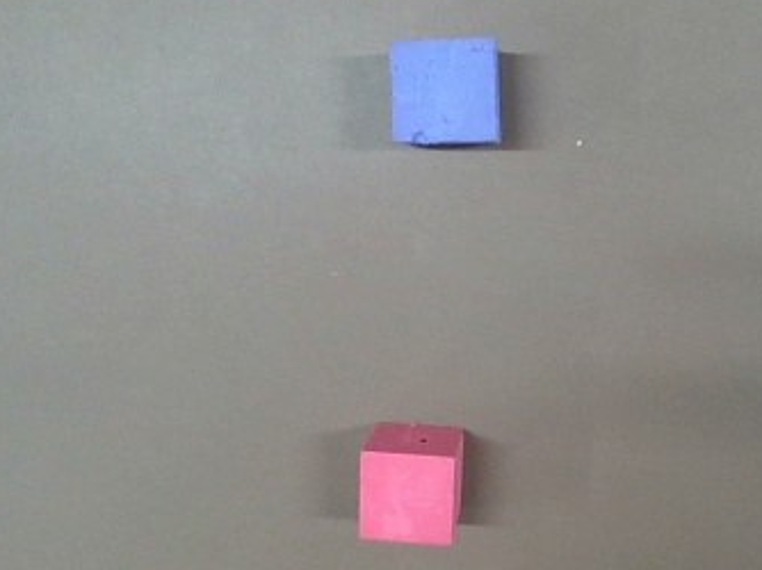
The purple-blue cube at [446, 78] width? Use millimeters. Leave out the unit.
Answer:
61
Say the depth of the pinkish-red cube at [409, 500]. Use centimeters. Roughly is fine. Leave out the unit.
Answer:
56
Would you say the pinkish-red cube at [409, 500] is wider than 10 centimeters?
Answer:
No.
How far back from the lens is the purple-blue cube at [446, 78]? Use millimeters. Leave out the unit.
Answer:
514
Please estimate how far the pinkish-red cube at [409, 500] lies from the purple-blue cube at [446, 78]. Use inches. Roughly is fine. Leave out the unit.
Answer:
10
